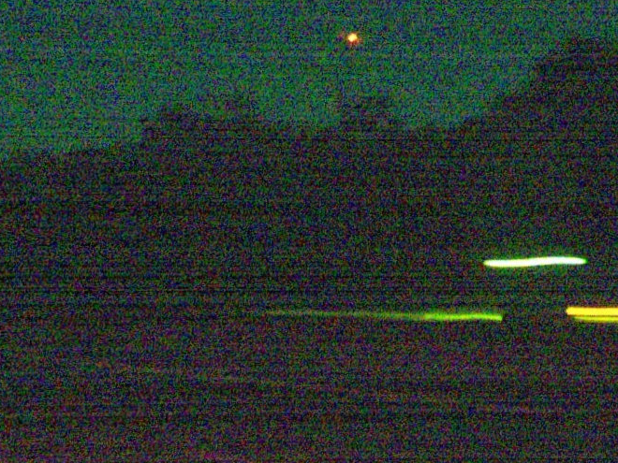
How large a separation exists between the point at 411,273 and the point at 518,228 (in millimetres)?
8575

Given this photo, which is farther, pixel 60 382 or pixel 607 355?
pixel 60 382

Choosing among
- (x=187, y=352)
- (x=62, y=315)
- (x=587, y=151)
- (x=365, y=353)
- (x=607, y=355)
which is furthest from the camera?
(x=587, y=151)

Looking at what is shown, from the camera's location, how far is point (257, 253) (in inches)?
2793

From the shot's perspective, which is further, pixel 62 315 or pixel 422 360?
pixel 62 315

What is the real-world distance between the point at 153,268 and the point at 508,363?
229 ft

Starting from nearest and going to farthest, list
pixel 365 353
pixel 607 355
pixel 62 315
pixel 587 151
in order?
pixel 607 355 → pixel 365 353 → pixel 62 315 → pixel 587 151

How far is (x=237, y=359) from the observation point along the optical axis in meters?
16.3

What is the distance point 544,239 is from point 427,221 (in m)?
25.4

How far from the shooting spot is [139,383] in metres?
13.9

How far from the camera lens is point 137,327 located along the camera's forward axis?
19348mm

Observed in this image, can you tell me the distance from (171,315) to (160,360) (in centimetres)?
102

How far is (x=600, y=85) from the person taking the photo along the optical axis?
76212mm

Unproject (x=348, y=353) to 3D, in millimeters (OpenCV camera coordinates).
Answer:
(613, 1793, 14197)

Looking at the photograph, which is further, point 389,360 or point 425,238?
point 425,238

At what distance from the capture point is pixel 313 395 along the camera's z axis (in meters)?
11.8

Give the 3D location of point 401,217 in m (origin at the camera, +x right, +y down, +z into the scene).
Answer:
(7.27, -1.04, 73.00)

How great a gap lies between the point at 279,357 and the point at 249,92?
6538 centimetres

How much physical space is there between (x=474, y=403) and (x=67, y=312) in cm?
1340

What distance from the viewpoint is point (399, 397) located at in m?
11.1

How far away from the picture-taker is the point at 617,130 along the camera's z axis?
74409 mm

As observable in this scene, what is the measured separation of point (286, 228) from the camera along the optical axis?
69936 mm

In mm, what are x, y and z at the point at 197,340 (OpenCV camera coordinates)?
(-1954, 1917, 17584)
